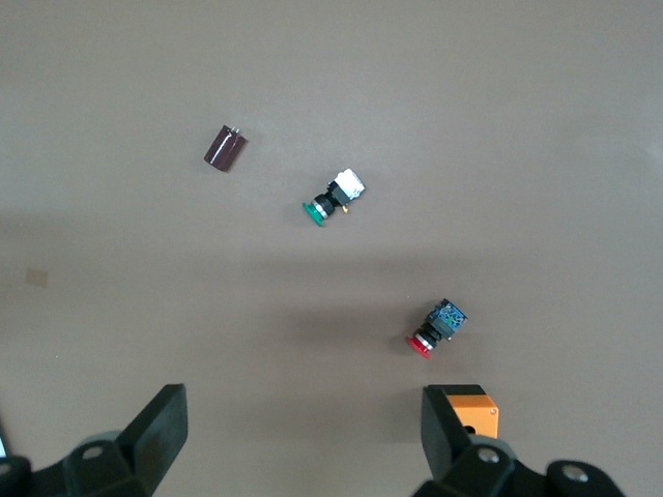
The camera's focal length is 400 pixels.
[request] lateral delta fingertips to the orange box at x=466, y=404
Round it.
[reply] right 7 in
[request] The orange box at x=466, y=404 - up or down from the tool axis in the wrist image?
[reply] down
[request] How far should the end effector advance along its axis to be level with the orange box at x=466, y=404? Round it.
[reply] 13 in
